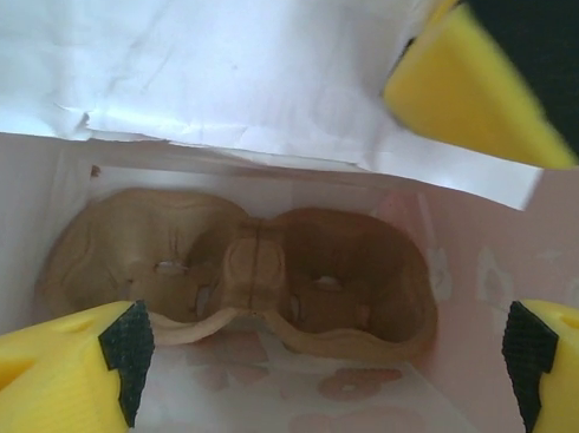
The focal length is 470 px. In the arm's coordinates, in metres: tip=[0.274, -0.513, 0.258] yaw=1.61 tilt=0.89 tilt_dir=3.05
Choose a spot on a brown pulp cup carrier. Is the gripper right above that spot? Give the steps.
Brown pulp cup carrier: at (334, 281)
Where the gripper would land: (274, 353)
Gap right in the picture ≈ 0.043 m
Gap up in the picture ≈ 0.047 m
Picture right, in the arm's axes = (cos(yaw), sin(yaw)) = (cos(1.61), sin(1.61)) = (-0.039, 0.999)
Picture up, in the arm's axes = (-sin(yaw), cos(yaw)) = (-0.999, -0.039)
Move = gap right × picture right + gap up × picture up = 0.043 × (-0.039, 0.999) + 0.047 × (-0.999, -0.039) = (-0.049, 0.041) m
Target = tip + move = (0.274, -0.513) + (-0.049, 0.041) = (0.225, -0.472) m
Distance to move = √((-0.049)² + 0.041²) = 0.064 m
Lined up (within 0.02 m)? 0.064 ≥ 0.02, so no
